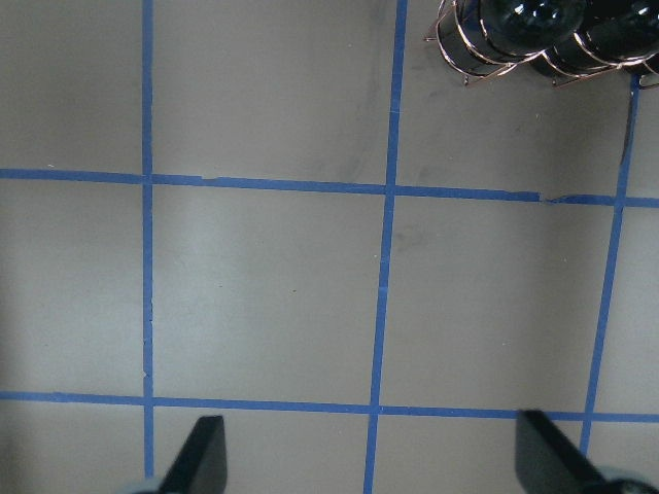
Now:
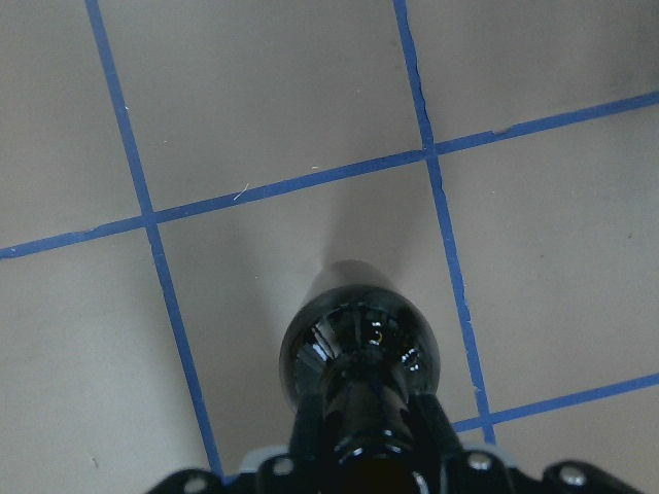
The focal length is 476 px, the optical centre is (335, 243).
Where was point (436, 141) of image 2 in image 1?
[153, 172]
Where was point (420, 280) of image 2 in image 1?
[118, 278]
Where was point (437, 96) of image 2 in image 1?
[161, 136]
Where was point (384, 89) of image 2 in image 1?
[120, 118]
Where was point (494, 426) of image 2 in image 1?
[155, 407]
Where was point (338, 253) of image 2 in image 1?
[56, 239]
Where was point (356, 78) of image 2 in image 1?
[99, 104]
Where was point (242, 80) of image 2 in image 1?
[5, 79]
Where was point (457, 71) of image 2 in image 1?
[182, 121]
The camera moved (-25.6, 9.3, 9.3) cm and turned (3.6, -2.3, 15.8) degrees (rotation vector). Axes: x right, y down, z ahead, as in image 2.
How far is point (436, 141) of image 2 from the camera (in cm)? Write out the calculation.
Match in image 1: (153, 172)
Lens distortion: small
Corrected for the turn = (153, 172) rotated by (-3.6, 2.3, -15.8) degrees = (167, 251)
Disparity in x = 167 - 436 = -269 px
Pixels from centre = 167 - 335 = -168 px
Depth = (focal length · move right - pixels from centre · move ahead) / disparity = (476 · (-25.6) - (-168) · 9.3) / (-269) = (-12185.6 - (-1562.4)) / (-269) = -10623.2 / (-269) = 39.5 cm
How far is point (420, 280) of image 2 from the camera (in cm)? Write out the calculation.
Match in image 1: (118, 278)
Lens distortion: small
Corrected for the turn = (118, 278) rotated by (-3.6, 2.3, -15.8) degrees = (160, 362)
Disparity in x = 160 - 420 = -260 px
Pixels from centre = 160 - 335 = -175 px
Depth = (focal length · move right - pixels from centre · move ahead) / disparity = (476 · (-25.6) - (-175) · 9.3) / (-260) = (-12185.6 - (-1627.5)) / (-260) = -10558.1 / (-260) = 40.6 cm
